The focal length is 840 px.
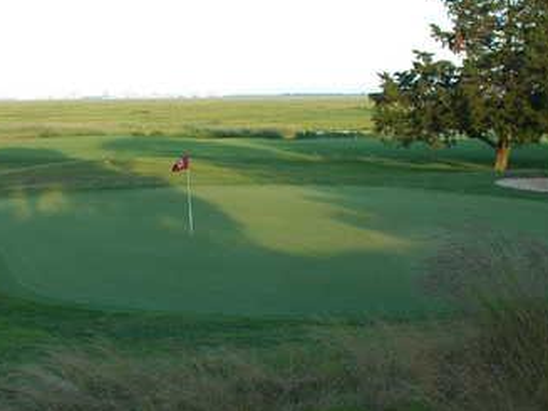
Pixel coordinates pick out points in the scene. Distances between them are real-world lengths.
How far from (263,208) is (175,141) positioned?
1235 inches

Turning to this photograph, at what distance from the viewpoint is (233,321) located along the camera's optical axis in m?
8.87

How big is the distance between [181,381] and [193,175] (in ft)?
78.4

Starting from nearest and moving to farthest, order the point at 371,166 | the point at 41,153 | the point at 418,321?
the point at 418,321
the point at 371,166
the point at 41,153

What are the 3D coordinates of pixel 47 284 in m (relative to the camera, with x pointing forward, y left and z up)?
(11.14, 3.04, -1.06)

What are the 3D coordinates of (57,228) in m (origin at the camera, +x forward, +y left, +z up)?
(15.68, 4.08, -0.44)

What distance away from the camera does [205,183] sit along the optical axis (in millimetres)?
25425

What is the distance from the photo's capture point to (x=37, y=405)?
5061 millimetres

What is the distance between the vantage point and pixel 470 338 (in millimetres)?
5535

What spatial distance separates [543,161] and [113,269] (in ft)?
105

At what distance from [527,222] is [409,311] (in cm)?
621

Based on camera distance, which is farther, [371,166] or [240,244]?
[371,166]

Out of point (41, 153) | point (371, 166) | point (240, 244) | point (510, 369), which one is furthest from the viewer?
point (41, 153)

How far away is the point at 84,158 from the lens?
37.7 metres

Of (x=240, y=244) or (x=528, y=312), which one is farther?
(x=240, y=244)

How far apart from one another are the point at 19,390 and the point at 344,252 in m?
7.56

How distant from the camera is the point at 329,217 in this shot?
52.0 feet

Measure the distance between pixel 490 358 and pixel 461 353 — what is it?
0.69 feet

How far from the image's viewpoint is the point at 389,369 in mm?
5435

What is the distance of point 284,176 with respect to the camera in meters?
27.8

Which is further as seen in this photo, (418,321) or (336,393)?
(418,321)

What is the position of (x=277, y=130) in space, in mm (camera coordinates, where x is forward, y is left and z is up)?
(62797, -220, 5605)

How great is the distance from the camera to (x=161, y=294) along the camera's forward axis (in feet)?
33.5
